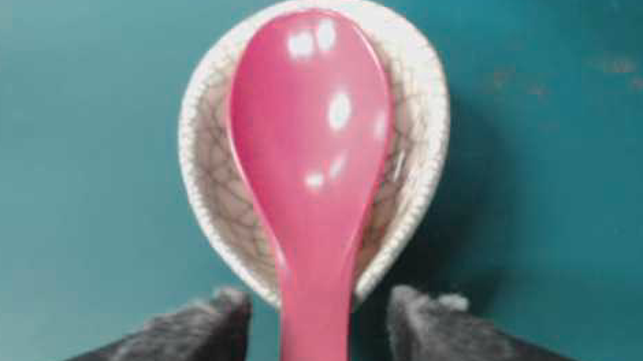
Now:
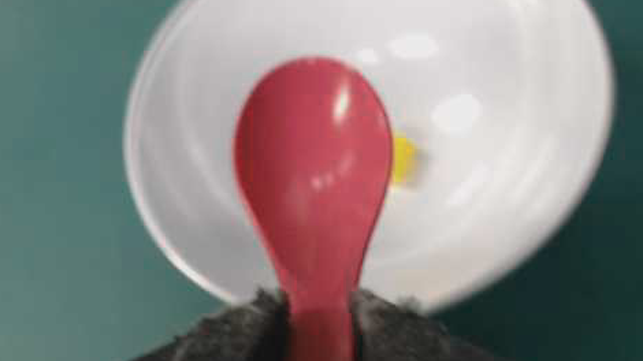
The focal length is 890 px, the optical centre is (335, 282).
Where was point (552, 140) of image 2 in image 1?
out of view
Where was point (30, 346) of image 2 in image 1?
[120, 18]
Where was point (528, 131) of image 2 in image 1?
out of view
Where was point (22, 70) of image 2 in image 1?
out of view
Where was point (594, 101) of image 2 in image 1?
out of view
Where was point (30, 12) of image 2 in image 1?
out of view
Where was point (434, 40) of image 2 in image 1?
out of view
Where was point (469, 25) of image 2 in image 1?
out of view
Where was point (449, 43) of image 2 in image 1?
out of view
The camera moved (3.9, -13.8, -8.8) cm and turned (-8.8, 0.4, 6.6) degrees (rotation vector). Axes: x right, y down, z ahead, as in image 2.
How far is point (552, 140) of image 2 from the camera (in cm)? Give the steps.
Same point in image 1: out of view, so can't triangulate
Estimated depth ≈ 28.2 cm
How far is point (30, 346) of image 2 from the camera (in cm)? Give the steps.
Same point in image 1: (120, 18)
Lens distortion: small
Corrected for the turn = (120, 18) rotated by (8.8, -0.4, -6.6) degrees = (62, -110)
Disparity in y = -110 - 346 = -456 px
Pixels from centre = -110 - 282 = -392 px
Depth = (focal length × move down - pixels from centre × move ahead) / disparity = (890 × (-13.8) - (-392) × (-8.8)) / (-456) = (-12282 - 3449.6) / (-456) = -15731.6 / (-456) = 34.5 cm
